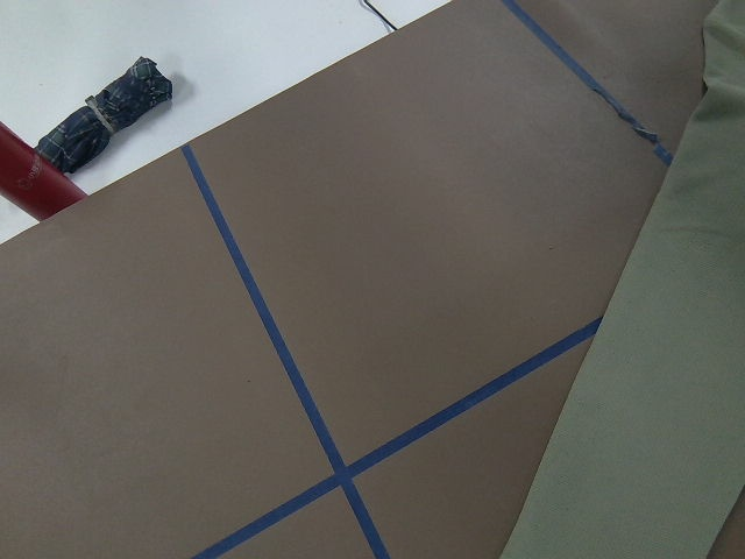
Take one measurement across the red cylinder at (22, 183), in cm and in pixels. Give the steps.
True size ≈ 6.1 cm
Edges: (9, 199), (43, 158)
Size in the image = √((43 - 9)² + (199 - 158)²) = 53 px
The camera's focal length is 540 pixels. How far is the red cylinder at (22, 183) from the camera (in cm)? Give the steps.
Distance from the camera = focal length × true size / size in the image = 540 × 6.1 / 53 = 62.2 cm
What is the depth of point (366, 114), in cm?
58.2
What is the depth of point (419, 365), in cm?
47.0
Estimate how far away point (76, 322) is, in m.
0.539
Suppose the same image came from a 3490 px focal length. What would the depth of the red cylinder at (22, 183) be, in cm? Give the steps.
Distance from the camera = focal length × true size / size in the image = 3490 × 6.1 / 53 = 401.7 cm
